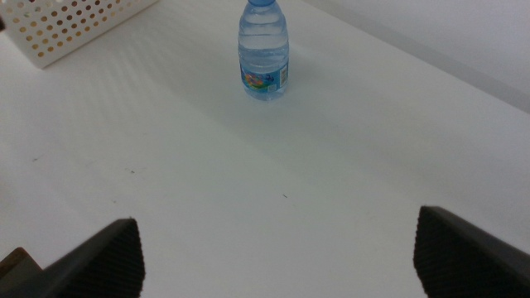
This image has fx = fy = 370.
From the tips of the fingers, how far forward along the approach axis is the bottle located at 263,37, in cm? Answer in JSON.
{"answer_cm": 36.7}
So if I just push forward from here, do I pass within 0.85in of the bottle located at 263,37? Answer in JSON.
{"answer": false}
